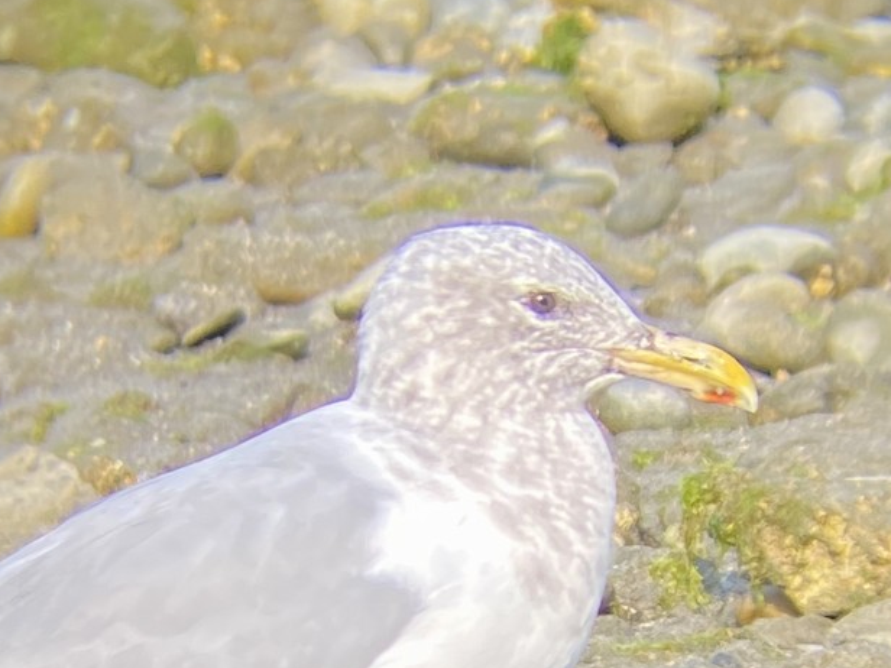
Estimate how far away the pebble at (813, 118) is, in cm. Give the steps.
Edges: (772, 117), (845, 117)
Actual size ~ 35.0 cm
Size in pixels = 845 - 772 = 73 px
Focal length ~ 2110 px
Depth = focal length * actual size / size in pixels = 2110 * 35.0 / 73 = 1011.6 cm
